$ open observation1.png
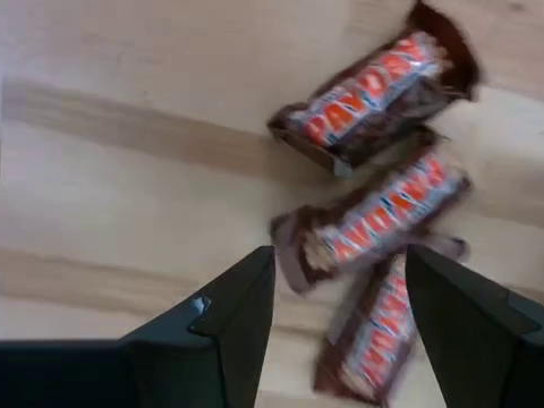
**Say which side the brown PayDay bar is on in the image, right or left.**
Right.

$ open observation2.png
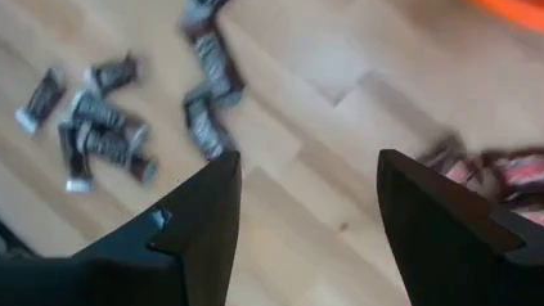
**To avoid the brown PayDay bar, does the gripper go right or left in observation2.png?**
Right.

